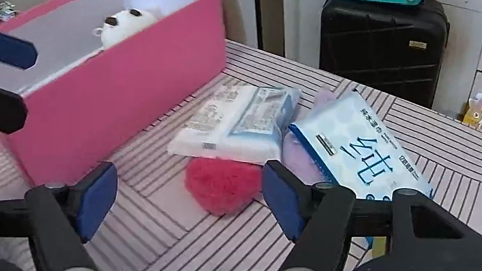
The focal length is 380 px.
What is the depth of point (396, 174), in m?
0.270
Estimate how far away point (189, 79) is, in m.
0.437
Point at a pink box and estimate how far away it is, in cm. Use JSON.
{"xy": [118, 83], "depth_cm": 36.2}
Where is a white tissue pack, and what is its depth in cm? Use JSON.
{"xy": [239, 124], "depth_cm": 32.9}
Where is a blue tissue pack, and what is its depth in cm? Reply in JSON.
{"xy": [358, 153], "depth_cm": 28.4}
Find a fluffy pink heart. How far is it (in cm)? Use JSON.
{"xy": [220, 184], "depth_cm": 28.8}
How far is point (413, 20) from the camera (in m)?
0.809
